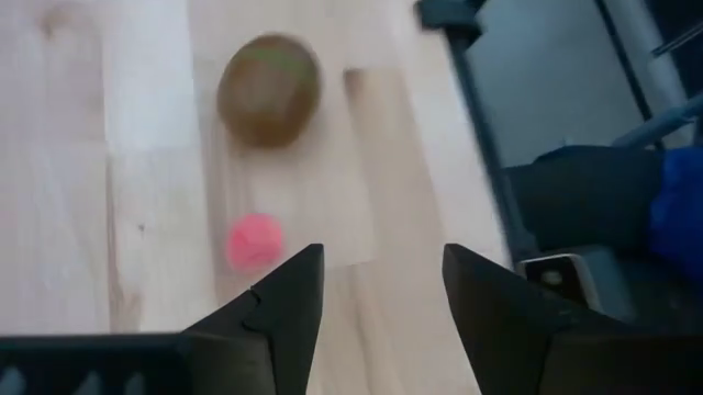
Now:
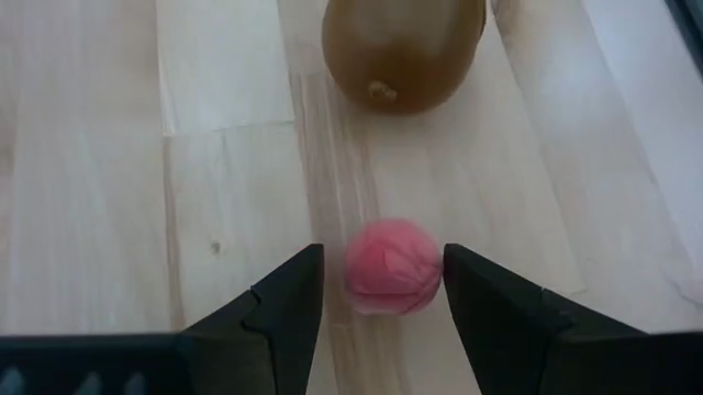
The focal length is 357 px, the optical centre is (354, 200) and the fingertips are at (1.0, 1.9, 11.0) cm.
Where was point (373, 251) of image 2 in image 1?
[249, 234]
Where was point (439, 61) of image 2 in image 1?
[285, 123]
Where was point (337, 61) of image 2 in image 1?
[225, 116]
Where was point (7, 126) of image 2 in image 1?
out of view
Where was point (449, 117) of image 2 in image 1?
[305, 149]
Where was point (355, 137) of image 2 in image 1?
[240, 158]
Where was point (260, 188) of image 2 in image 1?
[174, 190]
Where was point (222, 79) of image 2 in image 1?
[150, 116]
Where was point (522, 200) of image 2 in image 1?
[346, 204]
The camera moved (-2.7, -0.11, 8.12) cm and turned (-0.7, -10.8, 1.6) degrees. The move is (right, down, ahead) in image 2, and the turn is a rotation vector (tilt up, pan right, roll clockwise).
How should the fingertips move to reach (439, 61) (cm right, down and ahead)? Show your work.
In image 1: (285, 123)
Lens distortion: small
With the camera's turn undone = (285, 123) rotated by (0.7, 10.8, -1.6) degrees = (351, 121)
Shift in x = 351 − 439 = -88 px
Pixels from centre = 351 − 354 = -3 px
Depth = (focal length × move right − pixels from centre × move ahead) / shift = (357 × (-2.7) − (-3) × 8.12) / (-88) = (-963.9 − (-24.36)) / (-88) = -939.54 / (-88) = 10.7 cm
Right of the camera = (x − centre x) × depth / focal length = (439 − 354) × 10.7 / 357 = 2.5 cm
Down from the camera = (y − centre y) × depth / focal length = (61 − 200) × 10.7 / 357 = -4.2 cm
From the fingertips = (right, down, depth) − fingertips = (2.5, -4.2, 10.7) − (1.0, 1.9, 11.0) = (1.5, -6.1, -0.3) cm
If I closed now, would that point be between the fingertips? no
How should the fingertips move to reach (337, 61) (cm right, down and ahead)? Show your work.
In image 1: (225, 116)
Lens distortion: small
With the camera's turn undone = (225, 116) rotated by (0.7, 10.8, -1.6) degrees = (295, 118)
Shift in y = 118 − 61 = 57 px
Pixels from centre = 118 − 200 = -82 px
Depth = (focal length × move down − pixels from centre × move ahead) / shift = (357 × (-0.11) − (-82) × 8.12) / 57 = (-39.27 − (-665.84)) / 57 = 626.57 / 57 = 11.0 cm
Right of the camera = (x − centre x) × depth / focal length = (337 − 354) × 11.0 / 357 = -0.5 cm
Down from the camera = (y − centre y) × depth / focal length = (61 − 200) × 11.0 / 357 = -4.3 cm
From the fingertips = (right, down, depth) − fingertips = (-0.5, -4.3, 11.0) − (1.0, 1.9, 11.0) = (-1.5, -6.2, 0.0) cm
If I closed now, would that point be between the fingertips? no
